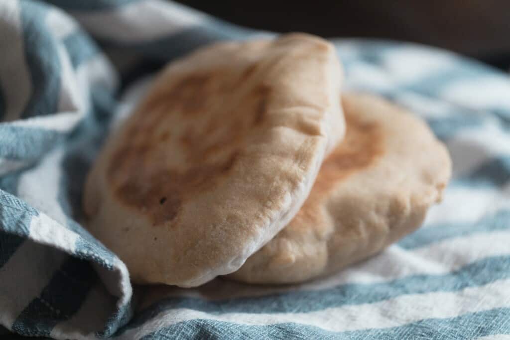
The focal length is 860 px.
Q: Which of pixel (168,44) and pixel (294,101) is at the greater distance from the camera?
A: pixel (168,44)
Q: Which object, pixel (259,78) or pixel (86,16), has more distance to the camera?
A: pixel (86,16)
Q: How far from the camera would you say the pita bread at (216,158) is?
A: 39.0 cm
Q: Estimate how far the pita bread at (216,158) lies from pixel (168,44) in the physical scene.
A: 16.9 cm
